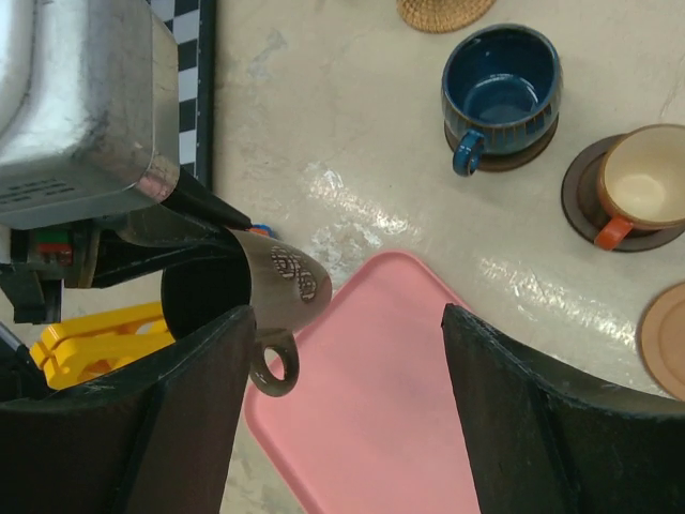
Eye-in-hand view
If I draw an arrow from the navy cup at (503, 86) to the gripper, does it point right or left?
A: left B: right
A
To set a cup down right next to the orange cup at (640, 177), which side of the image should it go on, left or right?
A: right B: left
A
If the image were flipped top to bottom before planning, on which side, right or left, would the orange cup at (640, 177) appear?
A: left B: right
B
